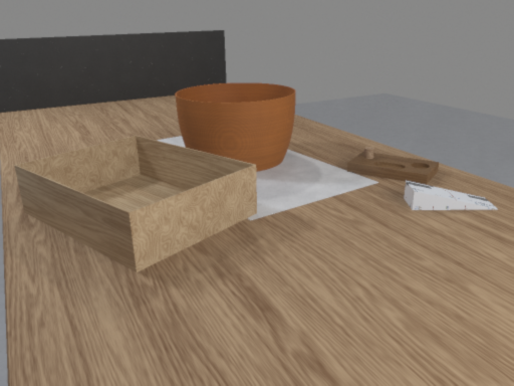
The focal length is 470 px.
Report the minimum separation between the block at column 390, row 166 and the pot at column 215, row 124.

13.3 centimeters

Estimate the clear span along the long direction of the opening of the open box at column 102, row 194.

31.0 centimeters

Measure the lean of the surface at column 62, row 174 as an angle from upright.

0 degrees

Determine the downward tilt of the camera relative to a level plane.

21 degrees

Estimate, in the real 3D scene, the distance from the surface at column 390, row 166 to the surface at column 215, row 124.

35.6 centimeters

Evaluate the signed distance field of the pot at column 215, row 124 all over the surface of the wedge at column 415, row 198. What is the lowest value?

27.1 centimeters

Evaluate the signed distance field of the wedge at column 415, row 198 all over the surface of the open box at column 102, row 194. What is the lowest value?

25.5 centimeters

